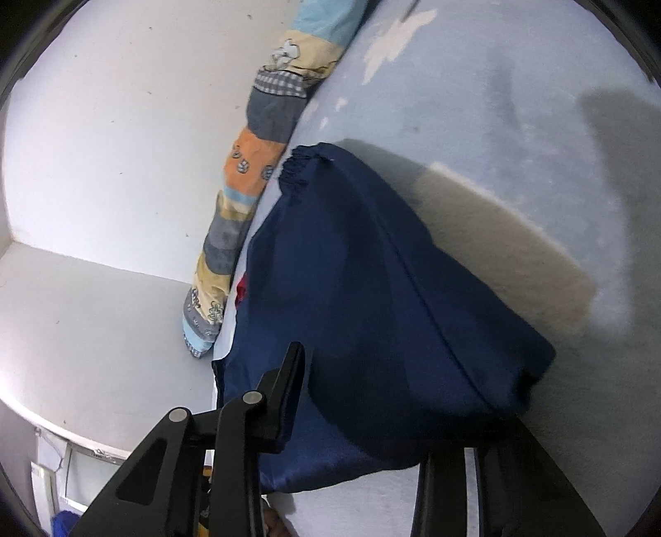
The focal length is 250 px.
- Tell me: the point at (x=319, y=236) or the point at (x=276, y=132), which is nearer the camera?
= point at (x=319, y=236)
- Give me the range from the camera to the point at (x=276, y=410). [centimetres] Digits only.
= 7
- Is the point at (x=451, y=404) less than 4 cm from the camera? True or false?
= false
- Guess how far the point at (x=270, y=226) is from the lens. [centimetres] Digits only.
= 30
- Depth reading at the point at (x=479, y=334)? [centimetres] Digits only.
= 6
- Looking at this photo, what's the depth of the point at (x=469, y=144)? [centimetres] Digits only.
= 7
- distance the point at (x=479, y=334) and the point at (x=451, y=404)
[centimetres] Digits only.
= 2
